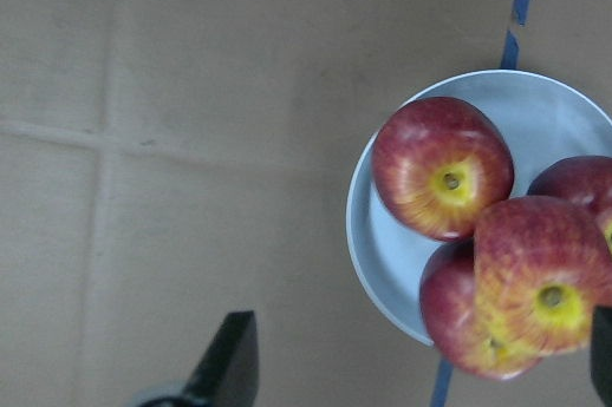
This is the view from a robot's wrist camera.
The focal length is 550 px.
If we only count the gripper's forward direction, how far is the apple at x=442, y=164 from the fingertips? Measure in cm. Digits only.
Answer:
11.5
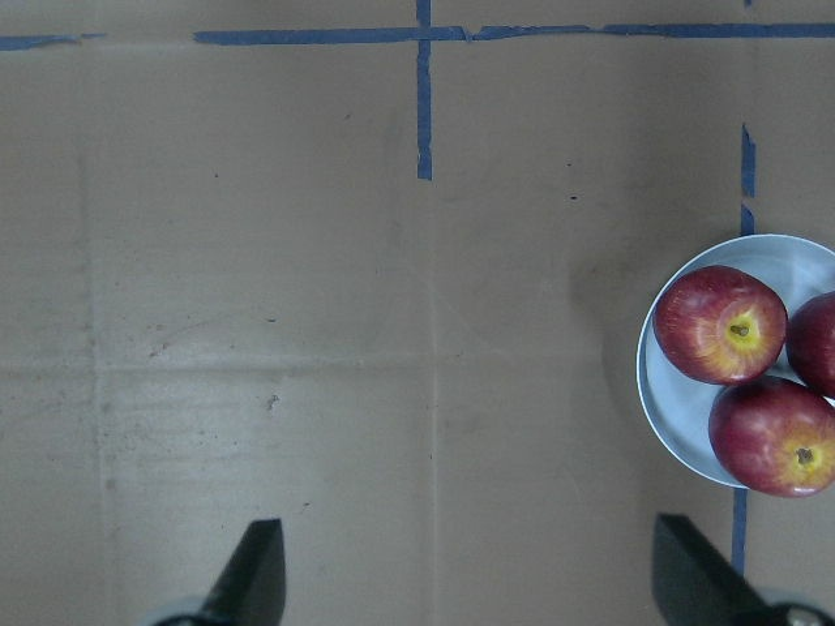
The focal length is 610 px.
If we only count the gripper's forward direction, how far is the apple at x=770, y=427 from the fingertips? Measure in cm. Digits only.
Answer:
23.1
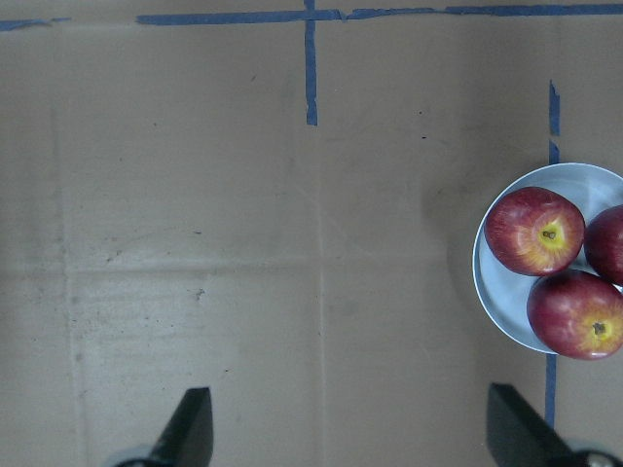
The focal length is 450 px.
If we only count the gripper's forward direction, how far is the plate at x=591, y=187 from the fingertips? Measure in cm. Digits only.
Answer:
28.5
